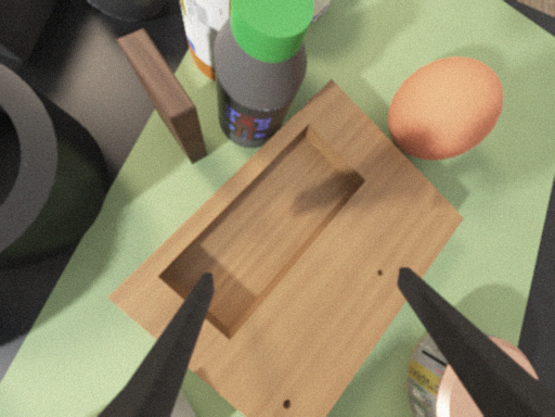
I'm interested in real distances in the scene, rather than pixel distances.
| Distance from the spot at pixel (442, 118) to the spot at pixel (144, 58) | 16 cm |
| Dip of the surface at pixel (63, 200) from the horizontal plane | 90° |
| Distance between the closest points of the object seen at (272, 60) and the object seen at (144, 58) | 2 cm |
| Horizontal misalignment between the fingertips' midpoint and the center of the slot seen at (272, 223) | 3 cm |
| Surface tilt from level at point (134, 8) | 82° |
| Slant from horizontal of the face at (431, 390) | 90° |
